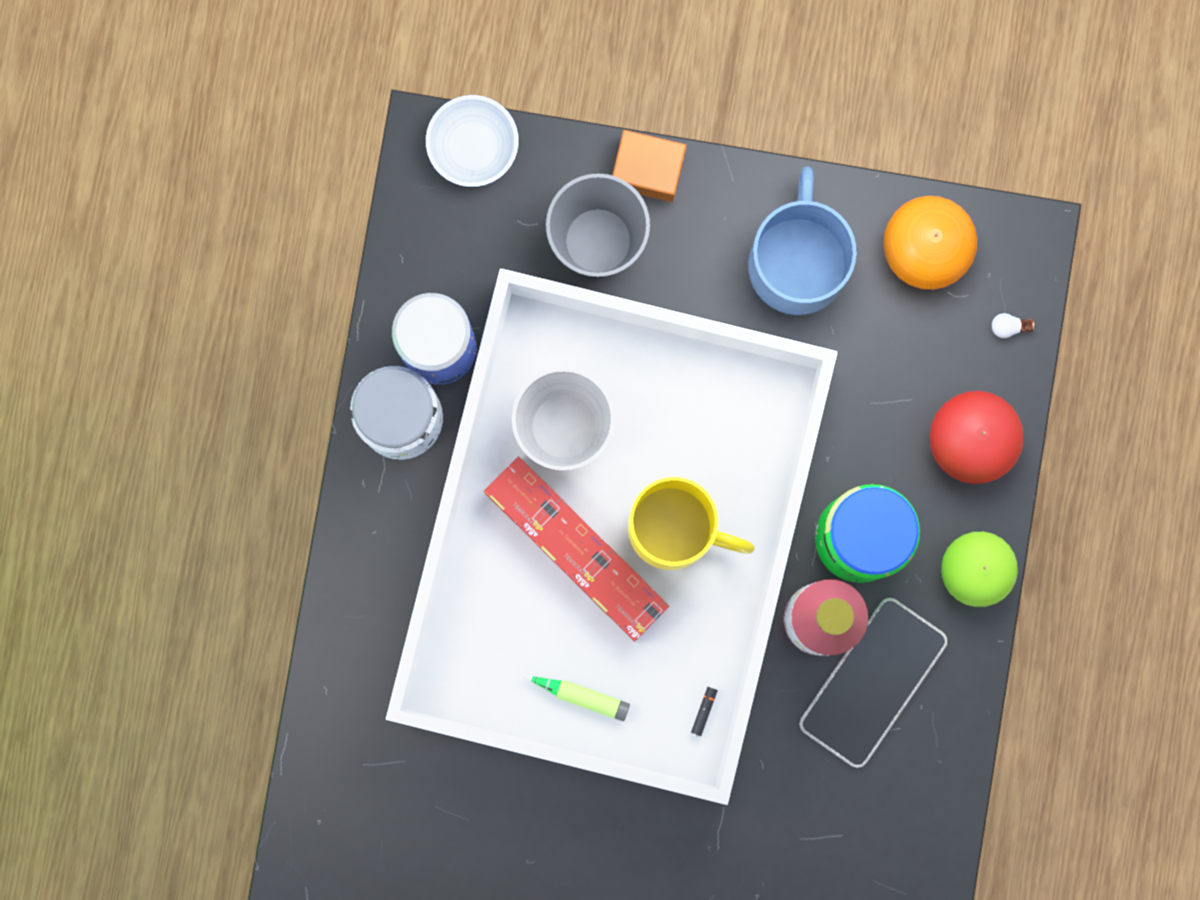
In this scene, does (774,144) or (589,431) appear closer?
(589,431)

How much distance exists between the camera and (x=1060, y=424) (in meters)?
3.069

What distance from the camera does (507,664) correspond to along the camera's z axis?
229.4cm

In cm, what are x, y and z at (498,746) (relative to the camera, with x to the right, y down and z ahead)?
(-8.7, 25.3, 221.7)

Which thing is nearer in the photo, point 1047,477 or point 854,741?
point 854,741

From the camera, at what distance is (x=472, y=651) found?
7.530ft

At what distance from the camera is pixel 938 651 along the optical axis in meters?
2.290

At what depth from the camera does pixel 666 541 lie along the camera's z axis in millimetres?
2299

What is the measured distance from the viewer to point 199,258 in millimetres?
3086

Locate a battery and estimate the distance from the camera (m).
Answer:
[704, 711], 2.280 m

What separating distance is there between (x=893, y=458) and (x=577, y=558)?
298 mm

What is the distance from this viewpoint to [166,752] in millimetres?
3038

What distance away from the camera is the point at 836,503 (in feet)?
7.199

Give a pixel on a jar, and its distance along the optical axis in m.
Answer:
(867,534), 2.173 m

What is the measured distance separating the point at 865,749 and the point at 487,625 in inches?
13.78

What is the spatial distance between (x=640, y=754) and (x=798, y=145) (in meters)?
1.045

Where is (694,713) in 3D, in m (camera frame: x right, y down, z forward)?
(0.083, 0.232, 2.291)

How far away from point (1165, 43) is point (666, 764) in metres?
1.278
